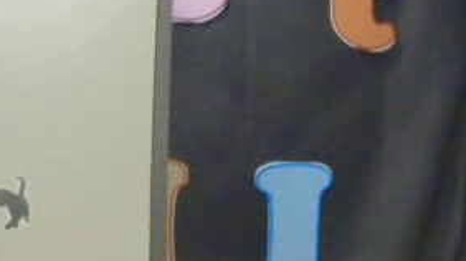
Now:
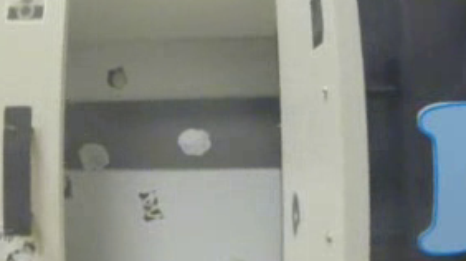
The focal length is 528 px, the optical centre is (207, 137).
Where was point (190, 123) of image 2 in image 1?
hidden
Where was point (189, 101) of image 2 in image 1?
hidden
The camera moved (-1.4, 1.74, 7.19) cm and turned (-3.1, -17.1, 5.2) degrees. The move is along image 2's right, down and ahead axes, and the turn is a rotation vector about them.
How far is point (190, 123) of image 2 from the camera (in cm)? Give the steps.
Same point in image 1: hidden, so can't triangulate
Estimated depth ≈ 79.9 cm
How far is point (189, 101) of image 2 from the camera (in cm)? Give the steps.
Same point in image 1: hidden, so can't triangulate
Estimated depth ≈ 80.1 cm
